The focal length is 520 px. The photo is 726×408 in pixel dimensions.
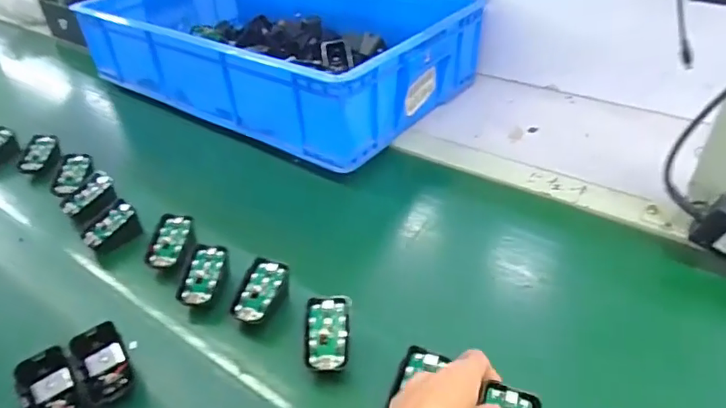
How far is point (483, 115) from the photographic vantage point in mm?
825

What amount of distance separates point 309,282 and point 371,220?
0.128 metres

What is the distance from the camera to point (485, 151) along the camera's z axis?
0.765m

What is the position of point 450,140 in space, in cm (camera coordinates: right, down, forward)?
(13.0, -9.5, 78.1)

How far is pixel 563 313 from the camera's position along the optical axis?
2.479 feet

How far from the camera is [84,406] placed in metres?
0.445

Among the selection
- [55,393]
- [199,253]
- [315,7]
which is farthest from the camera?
[315,7]

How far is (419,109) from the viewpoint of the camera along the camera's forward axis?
2.707 ft

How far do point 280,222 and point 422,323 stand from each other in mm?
277

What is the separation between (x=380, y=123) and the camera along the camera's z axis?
73.7cm

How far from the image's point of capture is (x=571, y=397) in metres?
0.741

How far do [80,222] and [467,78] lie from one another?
2.101 ft

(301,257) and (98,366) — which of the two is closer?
(98,366)

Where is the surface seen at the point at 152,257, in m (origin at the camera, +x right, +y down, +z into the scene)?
(-0.242, 0.062, 0.593)

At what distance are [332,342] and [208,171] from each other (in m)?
0.328

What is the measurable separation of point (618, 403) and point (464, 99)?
499 mm

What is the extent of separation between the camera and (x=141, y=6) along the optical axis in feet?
3.503

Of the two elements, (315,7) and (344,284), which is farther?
(315,7)

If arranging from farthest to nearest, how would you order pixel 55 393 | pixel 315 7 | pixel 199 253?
pixel 315 7 → pixel 199 253 → pixel 55 393

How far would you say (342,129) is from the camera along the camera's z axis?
0.690 metres

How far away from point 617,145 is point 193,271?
60.1cm

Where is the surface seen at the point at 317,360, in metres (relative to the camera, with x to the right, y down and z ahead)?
(-0.042, 0.141, 0.473)

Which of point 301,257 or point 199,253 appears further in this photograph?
point 301,257
